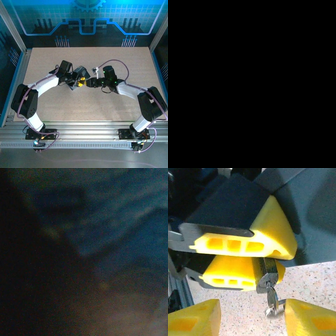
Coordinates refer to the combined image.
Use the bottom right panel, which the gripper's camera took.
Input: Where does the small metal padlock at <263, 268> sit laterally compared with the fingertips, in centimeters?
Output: right 0.7
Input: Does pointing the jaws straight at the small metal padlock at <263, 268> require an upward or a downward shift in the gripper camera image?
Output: up
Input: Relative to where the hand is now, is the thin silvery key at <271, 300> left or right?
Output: right
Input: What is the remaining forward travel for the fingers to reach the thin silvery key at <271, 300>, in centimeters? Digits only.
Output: 1.3
